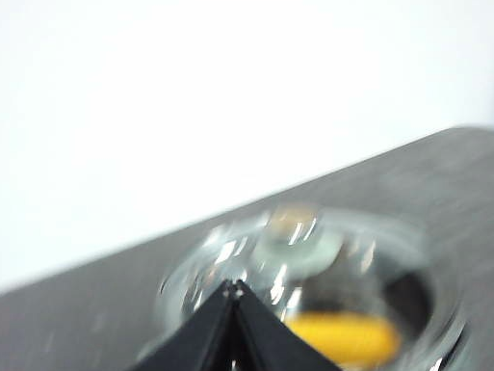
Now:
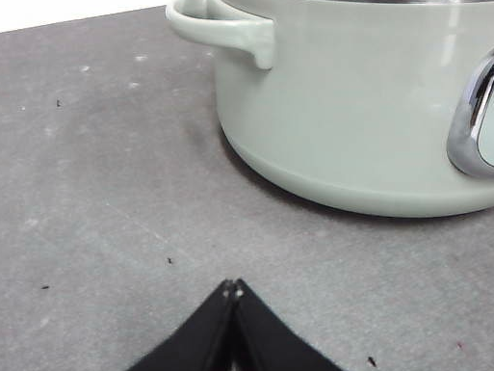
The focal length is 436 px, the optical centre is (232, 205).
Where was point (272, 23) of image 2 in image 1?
out of view
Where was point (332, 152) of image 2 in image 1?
out of view
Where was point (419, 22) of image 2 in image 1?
out of view
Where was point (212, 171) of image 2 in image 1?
out of view
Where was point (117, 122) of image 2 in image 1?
out of view
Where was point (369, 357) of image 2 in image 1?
out of view
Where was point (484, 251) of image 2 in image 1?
out of view
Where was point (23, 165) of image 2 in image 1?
out of view
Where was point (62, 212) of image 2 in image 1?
out of view
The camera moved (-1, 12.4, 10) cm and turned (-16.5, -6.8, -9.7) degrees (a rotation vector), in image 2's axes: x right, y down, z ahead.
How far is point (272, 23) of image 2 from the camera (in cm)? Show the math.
In image 1: out of view, so can't triangulate
Depth by eye: about 21.2 cm
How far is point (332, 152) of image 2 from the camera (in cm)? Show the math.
In image 1: out of view, so can't triangulate
Depth by eye: about 23.2 cm
